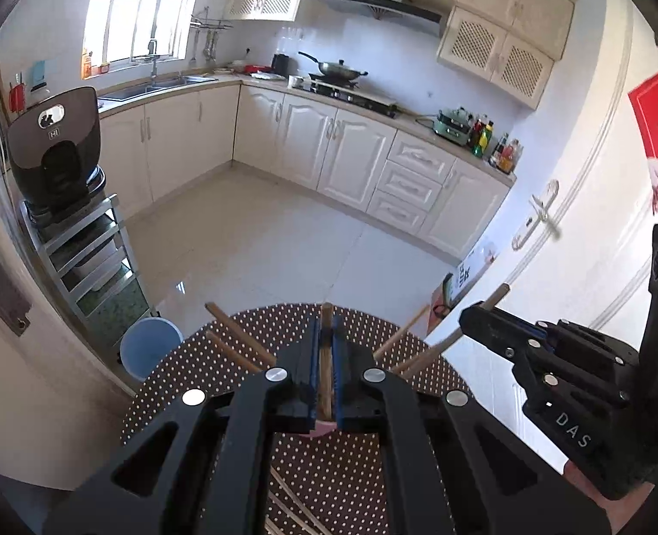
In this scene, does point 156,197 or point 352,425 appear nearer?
point 352,425

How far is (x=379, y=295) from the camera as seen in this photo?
1.44 metres

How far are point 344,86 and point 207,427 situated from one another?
1979 millimetres

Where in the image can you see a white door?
(561, 250)

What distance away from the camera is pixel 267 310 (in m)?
0.42

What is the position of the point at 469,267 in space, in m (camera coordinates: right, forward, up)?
(0.694, 1.187, -0.007)

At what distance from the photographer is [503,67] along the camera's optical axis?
41.09 inches

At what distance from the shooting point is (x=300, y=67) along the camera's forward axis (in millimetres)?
1760

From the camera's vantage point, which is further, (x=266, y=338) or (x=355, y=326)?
(x=355, y=326)

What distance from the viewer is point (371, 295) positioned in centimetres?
142.8

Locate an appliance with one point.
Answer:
(54, 151)

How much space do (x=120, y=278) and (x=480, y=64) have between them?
85.79 inches

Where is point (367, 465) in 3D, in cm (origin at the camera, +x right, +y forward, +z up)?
(5.2, 28.1, -26.6)

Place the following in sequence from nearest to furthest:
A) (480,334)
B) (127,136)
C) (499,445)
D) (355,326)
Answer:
(499,445) → (480,334) → (355,326) → (127,136)

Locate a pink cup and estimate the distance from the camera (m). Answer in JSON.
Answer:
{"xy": [324, 427], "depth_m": 0.243}

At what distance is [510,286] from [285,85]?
1.82 m

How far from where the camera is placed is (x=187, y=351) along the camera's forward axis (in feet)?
1.09

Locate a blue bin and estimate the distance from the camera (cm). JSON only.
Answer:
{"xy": [150, 347], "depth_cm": 77.7}

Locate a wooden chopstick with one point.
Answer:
(325, 370)

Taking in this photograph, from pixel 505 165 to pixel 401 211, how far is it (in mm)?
800

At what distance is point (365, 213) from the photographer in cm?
186.5

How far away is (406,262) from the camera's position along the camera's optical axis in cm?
168.6

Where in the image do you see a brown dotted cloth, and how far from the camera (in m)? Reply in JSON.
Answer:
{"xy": [186, 370], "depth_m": 0.312}
